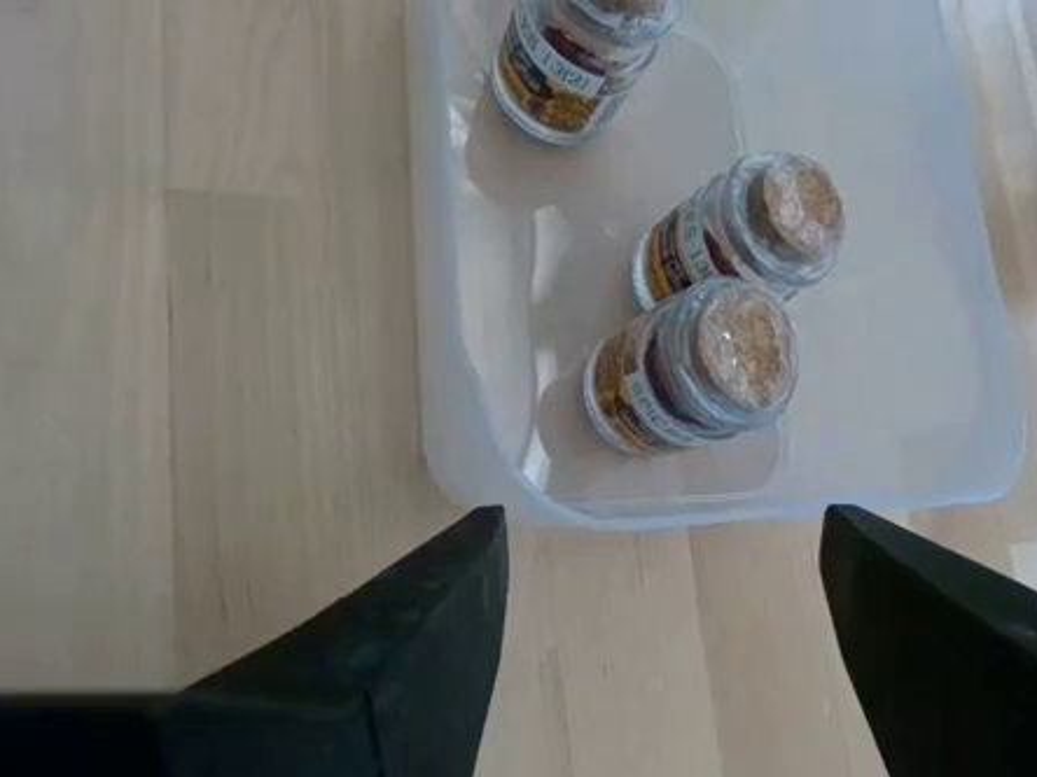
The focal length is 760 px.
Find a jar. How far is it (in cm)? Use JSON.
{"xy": [578, 50], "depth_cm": 20.2}
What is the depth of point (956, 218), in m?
0.320
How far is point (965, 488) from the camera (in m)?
0.287
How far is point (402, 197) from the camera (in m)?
0.221
